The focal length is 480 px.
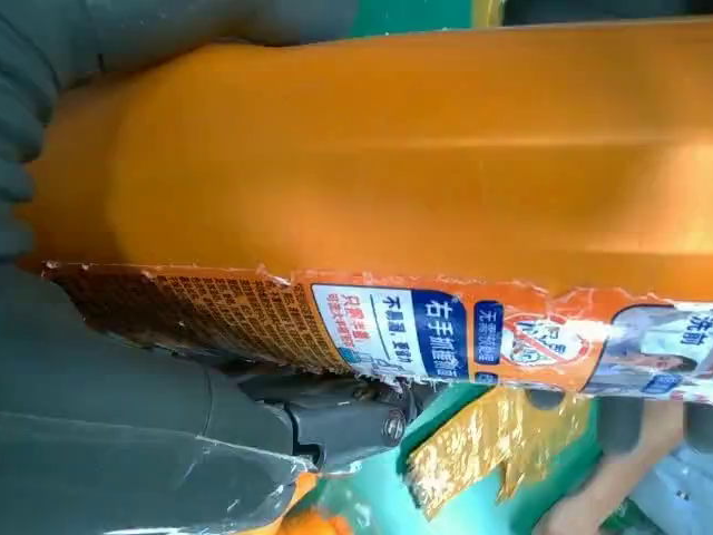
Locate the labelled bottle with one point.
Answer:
(448, 155)

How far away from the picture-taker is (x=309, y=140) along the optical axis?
0.080 meters

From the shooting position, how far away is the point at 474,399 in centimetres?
41.6

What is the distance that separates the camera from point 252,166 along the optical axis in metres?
0.084

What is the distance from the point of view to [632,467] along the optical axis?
0.653 meters

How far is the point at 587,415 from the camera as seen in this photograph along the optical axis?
1.927ft

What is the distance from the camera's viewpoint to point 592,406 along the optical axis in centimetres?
57.8

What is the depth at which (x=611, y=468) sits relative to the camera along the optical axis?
66.1cm
